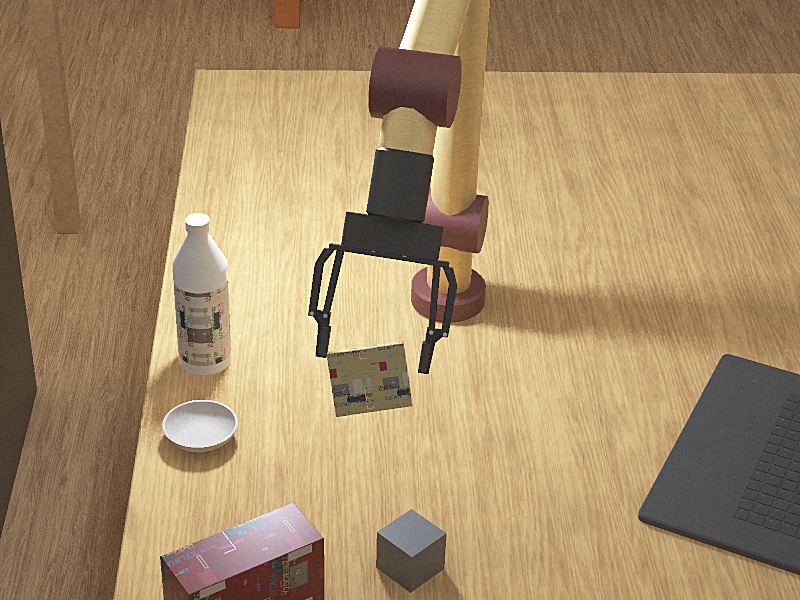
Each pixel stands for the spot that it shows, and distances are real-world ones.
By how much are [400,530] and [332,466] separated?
194 mm

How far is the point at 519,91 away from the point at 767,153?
44.2 cm

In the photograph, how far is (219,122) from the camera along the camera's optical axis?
2.60m

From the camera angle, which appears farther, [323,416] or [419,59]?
[323,416]

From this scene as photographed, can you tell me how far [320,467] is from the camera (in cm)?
189.9

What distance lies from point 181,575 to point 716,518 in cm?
63.3

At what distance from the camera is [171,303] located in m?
2.17

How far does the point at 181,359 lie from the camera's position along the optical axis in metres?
2.05

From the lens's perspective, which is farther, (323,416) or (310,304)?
(323,416)

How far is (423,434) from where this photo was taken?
6.413ft

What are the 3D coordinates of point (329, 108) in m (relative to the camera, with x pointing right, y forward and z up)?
(-0.120, 2.653, 0.325)

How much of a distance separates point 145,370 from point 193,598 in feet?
5.51

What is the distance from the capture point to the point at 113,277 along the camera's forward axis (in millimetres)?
3505

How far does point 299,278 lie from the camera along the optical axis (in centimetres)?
223.1

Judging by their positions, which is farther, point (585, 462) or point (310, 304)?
point (585, 462)

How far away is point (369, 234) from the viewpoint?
1.69 meters

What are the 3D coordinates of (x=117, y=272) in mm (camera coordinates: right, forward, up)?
(-636, 3522, 62)
